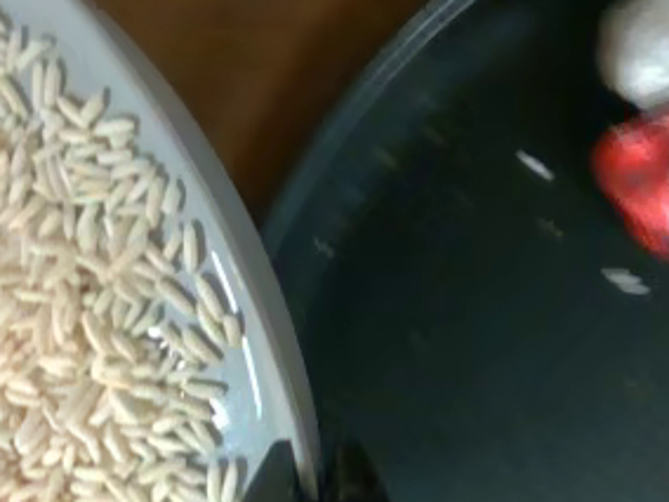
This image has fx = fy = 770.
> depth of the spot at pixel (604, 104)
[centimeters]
20
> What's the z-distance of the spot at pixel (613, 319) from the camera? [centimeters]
20
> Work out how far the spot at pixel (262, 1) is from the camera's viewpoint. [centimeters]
24
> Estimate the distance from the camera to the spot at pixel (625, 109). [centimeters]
20
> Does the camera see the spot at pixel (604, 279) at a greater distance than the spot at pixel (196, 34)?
no
